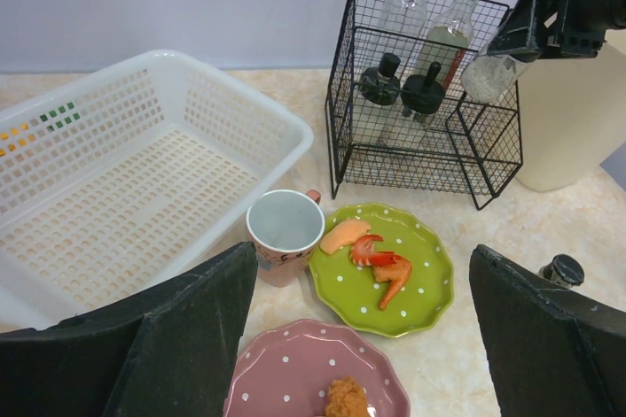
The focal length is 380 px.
Q1. If the camera were pointing due north, would the mug be east or west of the black cap near [422, 96]? Answer in JSON.
A1. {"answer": "west"}

Q2. If the camera had to dodge the black cap near [422, 96], which way should it dodge, right or left? Answer in JSON.
A2. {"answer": "left"}

Q3. In the camera image, which way does the gripper travel when it goes straight from the mug over to the bottle near [450, 32]: left or right? Answer in JSON.
A3. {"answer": "right"}

